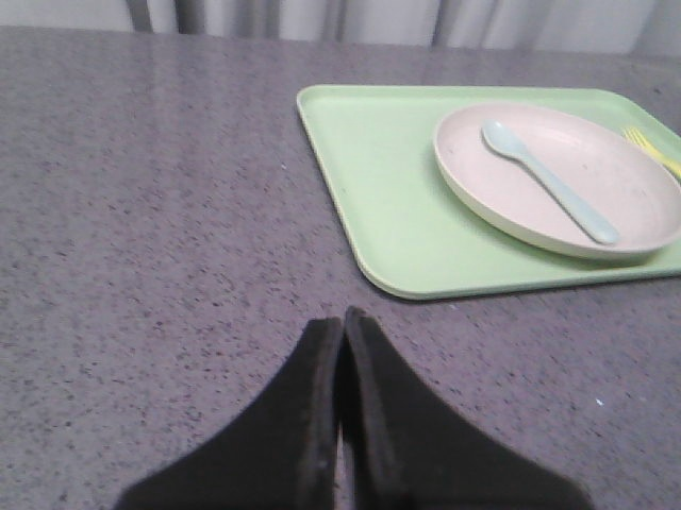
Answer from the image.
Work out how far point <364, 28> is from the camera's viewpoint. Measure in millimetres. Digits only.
638
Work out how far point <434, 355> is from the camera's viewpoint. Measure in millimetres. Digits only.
296
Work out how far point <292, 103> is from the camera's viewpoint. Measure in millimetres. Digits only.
496
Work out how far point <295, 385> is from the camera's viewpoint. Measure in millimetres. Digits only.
87
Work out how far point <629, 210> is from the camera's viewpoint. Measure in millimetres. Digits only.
421
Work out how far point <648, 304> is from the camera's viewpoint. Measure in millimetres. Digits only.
350
